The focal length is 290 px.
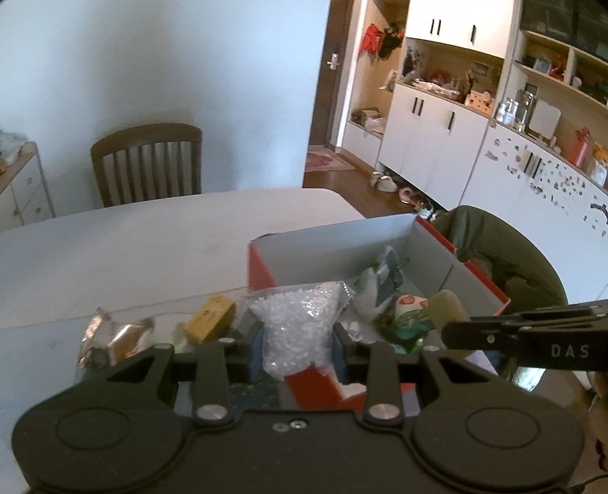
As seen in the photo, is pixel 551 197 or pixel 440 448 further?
pixel 551 197

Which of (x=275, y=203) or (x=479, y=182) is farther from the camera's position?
(x=479, y=182)

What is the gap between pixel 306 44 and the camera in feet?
3.408

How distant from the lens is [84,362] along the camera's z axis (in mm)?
250

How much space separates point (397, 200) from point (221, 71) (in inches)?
66.72

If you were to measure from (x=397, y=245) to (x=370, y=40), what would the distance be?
2828mm

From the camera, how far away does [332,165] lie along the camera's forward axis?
2.710 m

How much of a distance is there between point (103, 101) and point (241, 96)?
1.879 feet

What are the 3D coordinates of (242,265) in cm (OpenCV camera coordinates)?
(-9.5, 2.8, 44.7)

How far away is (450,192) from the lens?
1.852 m

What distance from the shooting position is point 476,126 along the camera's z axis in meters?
1.526

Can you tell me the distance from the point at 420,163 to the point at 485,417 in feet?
7.468

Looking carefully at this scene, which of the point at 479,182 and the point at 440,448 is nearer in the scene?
the point at 440,448

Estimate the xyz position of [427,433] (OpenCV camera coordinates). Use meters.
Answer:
(0.026, 0.039, 0.048)

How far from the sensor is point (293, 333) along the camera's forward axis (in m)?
0.122

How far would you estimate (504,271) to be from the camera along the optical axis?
621 mm

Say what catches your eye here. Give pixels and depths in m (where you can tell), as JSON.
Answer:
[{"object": "red box", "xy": [266, 267]}, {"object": "yellow block", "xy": [212, 318], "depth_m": 0.319}, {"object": "wooden chair", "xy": [147, 165], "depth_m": 0.968}, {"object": "white table", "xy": [129, 244], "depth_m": 0.443}, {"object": "silver foil wrapper", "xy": [110, 338], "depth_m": 0.254}]

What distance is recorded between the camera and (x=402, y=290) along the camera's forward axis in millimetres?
430
